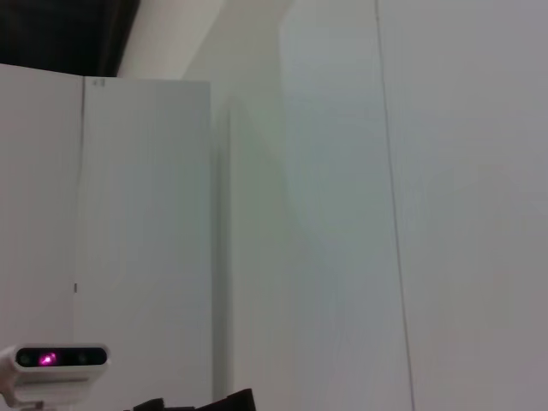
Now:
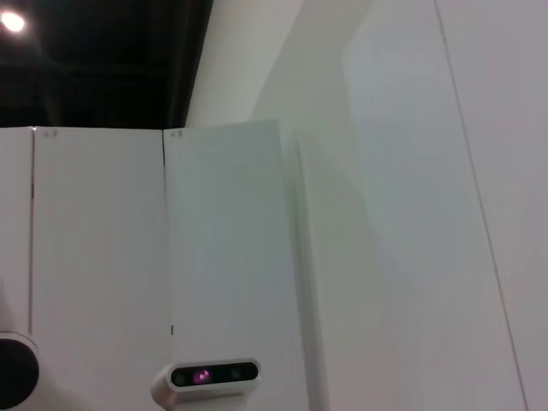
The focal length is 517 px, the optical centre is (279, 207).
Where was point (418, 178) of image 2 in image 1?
[338, 158]
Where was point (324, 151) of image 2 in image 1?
[253, 121]
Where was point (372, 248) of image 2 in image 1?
[289, 224]
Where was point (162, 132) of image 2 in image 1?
[83, 78]
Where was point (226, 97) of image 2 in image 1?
[161, 52]
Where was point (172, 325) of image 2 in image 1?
[76, 284]
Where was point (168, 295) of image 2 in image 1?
[74, 253]
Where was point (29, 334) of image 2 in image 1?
out of view
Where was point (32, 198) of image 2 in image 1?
out of view
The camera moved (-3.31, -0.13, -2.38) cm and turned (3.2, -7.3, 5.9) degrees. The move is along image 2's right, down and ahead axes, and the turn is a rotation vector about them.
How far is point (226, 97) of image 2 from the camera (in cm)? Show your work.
In image 1: (161, 52)
Lens distortion: small
Without the rotation = (161, 52) rotated by (-3.2, 7.3, -5.9) degrees = (217, 95)
Disparity in x = 217 - 226 = -9 px, too small to triangulate
Depth by eye: about 224.4 cm
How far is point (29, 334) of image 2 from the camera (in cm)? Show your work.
In image 1: out of view, so can't triangulate
Depth by eye: about 131.5 cm
